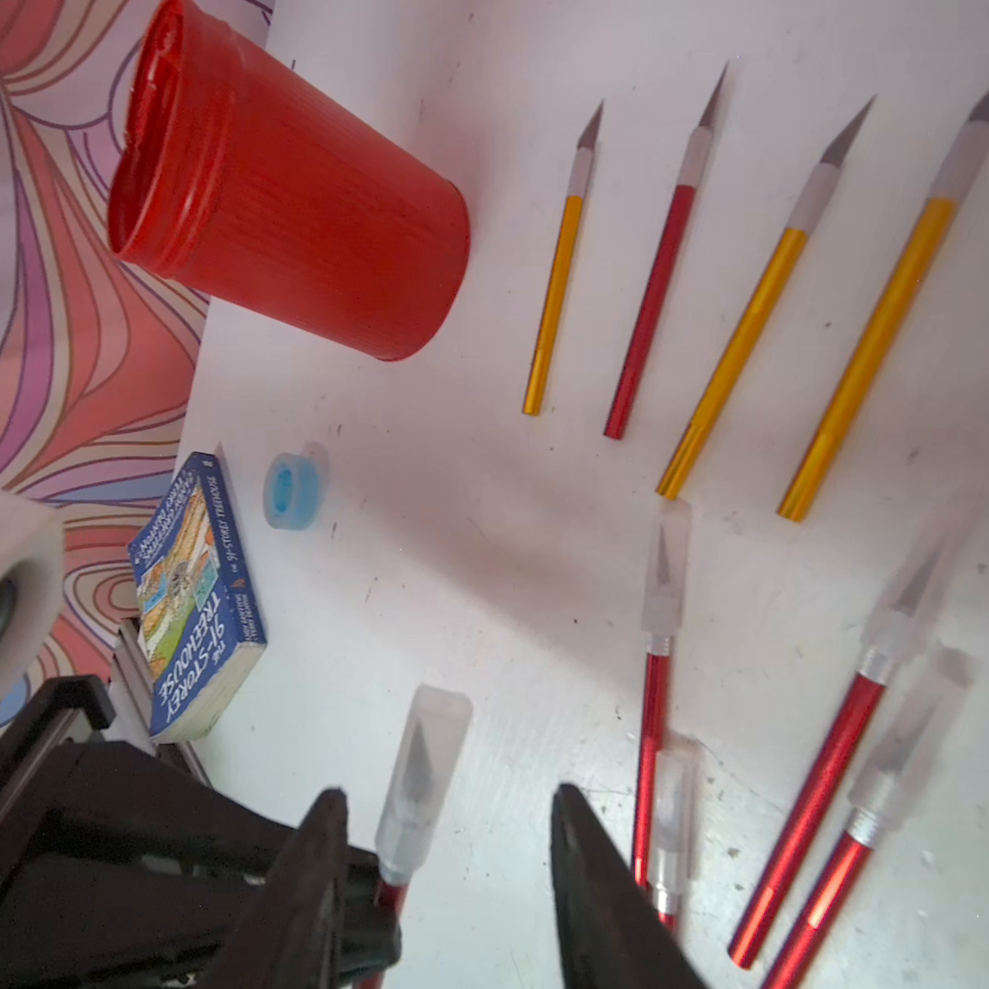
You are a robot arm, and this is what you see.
Q1. Could you tell me how far to the left or right the blue tape roll is from the fingers?
(A) 111mm right
(B) 111mm left
A1. B

Q2. How far forward must the end effector still travel before its fingertips draw even with the blue tape roll?
(A) 286mm
(B) 170mm
A2. A

